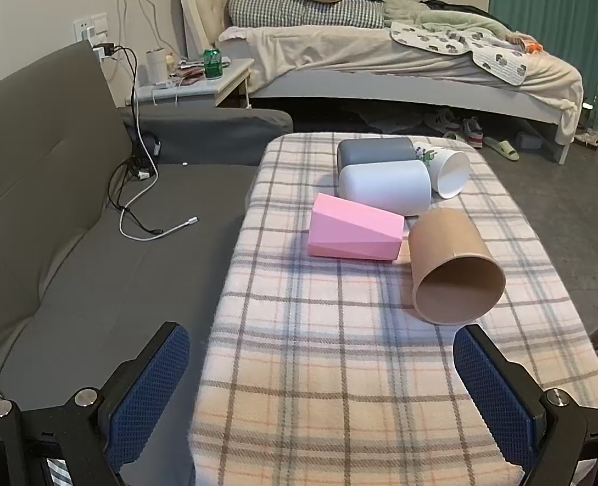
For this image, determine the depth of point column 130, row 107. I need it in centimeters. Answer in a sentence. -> The range from the camera to point column 130, row 107 is 90.0 cm.
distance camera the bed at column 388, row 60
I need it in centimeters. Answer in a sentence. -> Relative to the camera, the bed at column 388, row 60 sits at a depth of 138.1 cm.
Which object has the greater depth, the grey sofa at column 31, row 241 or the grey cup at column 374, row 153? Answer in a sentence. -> Between the grey sofa at column 31, row 241 and the grey cup at column 374, row 153, the one lying at greater depth is the grey sofa.
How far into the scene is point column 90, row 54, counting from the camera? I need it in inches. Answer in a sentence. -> The camera sees point column 90, row 54 at a depth of 28.4 in.
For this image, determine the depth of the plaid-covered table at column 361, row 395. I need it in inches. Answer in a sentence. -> Seen from the camera, the plaid-covered table at column 361, row 395 lies at a depth of 10.0 in.
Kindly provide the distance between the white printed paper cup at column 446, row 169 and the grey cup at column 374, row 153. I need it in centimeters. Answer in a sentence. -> From the white printed paper cup at column 446, row 169 to the grey cup at column 374, row 153 it is 10.5 cm.
